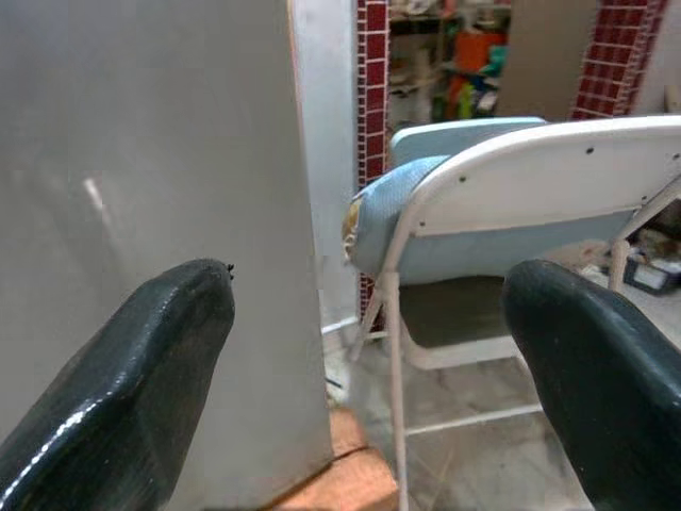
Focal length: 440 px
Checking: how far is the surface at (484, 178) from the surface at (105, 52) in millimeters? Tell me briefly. Around 390 millimetres.
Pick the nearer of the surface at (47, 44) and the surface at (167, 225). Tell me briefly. The surface at (47, 44) is closer.
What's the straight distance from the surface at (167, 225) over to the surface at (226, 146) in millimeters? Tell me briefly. My estimate is 88 millimetres.
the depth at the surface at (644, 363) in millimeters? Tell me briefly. 62 millimetres, roughly.
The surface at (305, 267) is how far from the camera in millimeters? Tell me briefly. Somewhere near 512 millimetres.
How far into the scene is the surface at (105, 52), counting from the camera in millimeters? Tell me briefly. About 309 millimetres.
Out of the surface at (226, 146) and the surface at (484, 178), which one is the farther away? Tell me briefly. It would be the surface at (484, 178).
